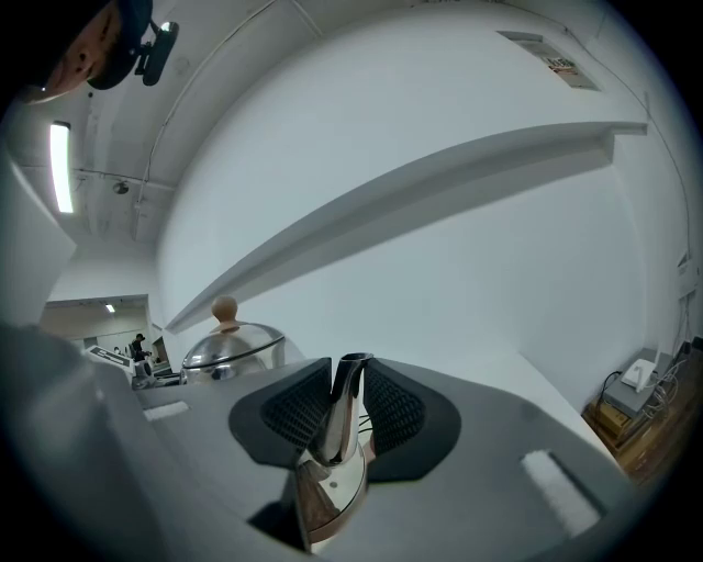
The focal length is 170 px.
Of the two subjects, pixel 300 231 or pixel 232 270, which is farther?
pixel 232 270

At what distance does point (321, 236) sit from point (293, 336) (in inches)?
19.74

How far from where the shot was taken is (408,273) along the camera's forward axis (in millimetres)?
571

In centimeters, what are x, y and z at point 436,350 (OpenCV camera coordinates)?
(30.7, 26.4, 54.0)

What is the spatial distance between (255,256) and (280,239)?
0.562 feet

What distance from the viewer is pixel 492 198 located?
445 mm

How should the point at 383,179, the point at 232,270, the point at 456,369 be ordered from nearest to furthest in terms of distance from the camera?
the point at 383,179
the point at 456,369
the point at 232,270

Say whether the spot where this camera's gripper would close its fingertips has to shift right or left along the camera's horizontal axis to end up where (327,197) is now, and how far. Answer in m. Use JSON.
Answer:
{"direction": "left", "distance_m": 0.071}

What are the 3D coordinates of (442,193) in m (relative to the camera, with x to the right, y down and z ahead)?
(0.319, -0.302, 0.512)

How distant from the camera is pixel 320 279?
705 mm

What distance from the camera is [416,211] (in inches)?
21.64

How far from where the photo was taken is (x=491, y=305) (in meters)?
0.466

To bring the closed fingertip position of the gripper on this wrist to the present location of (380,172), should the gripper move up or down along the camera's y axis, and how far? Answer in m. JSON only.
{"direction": "up", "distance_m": 0.357}

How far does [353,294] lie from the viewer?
651mm

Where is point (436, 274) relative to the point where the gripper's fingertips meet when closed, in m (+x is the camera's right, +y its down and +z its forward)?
(0.296, -0.065, 0.428)

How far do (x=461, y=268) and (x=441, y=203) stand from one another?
0.238 metres

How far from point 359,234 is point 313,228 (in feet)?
0.628

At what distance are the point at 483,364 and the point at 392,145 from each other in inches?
31.68

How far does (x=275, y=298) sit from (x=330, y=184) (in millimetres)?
611

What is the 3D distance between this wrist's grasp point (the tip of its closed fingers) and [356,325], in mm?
561

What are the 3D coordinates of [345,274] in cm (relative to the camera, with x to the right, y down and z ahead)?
(-2.8, -1.4, 66.0)

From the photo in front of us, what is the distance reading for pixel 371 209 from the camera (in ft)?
1.994

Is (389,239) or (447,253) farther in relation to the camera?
(389,239)

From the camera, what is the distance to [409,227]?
1.848 ft

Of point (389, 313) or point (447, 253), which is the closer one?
point (447, 253)

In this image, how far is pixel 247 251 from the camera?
64.4 cm

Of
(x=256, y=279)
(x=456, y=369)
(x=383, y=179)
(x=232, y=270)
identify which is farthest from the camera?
(x=256, y=279)
